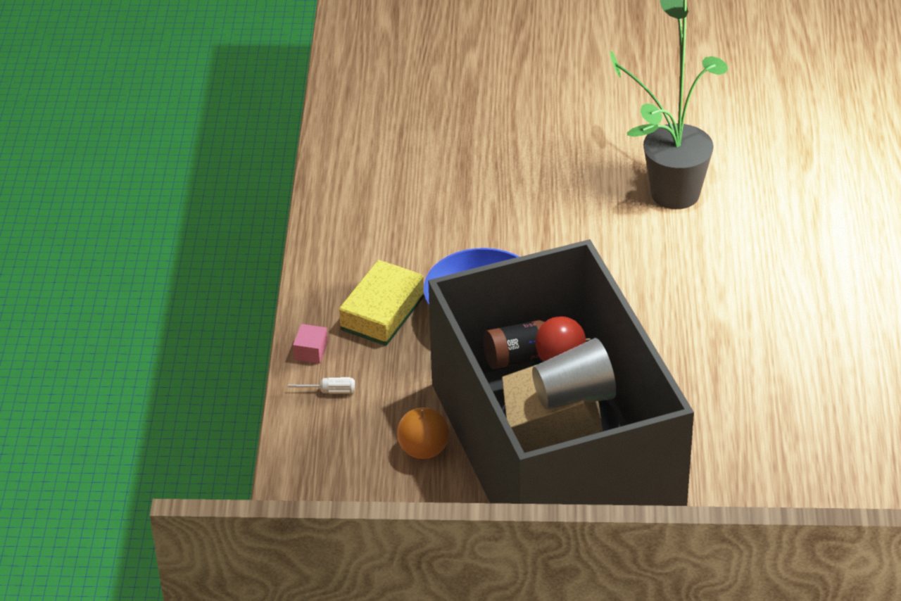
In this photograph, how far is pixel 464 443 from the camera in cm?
269.8

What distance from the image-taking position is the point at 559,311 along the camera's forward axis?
108.97 inches

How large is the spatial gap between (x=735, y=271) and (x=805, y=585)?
90.1 centimetres

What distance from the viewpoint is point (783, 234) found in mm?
2971

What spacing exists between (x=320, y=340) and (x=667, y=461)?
1.608 feet

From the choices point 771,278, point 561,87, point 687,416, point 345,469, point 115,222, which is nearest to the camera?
point 687,416

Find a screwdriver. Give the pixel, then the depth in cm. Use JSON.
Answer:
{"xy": [333, 386], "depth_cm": 276.6}

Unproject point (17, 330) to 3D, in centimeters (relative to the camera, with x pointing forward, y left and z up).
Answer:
(376.2, 69.8, -4.8)

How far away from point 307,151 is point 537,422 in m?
0.686

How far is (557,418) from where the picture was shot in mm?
2583

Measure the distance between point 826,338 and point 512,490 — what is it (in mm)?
517

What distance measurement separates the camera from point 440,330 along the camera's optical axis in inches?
105.14

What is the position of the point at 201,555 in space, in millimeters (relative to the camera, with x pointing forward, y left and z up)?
(2072, 221, -227)

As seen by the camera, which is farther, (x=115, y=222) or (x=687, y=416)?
(x=115, y=222)

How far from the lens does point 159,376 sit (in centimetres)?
367.8

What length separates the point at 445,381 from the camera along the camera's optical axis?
271.0cm

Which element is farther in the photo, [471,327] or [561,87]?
[561,87]

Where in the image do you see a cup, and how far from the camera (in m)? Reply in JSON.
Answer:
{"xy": [575, 376], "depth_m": 2.556}

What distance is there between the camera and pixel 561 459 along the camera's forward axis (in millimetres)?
2485
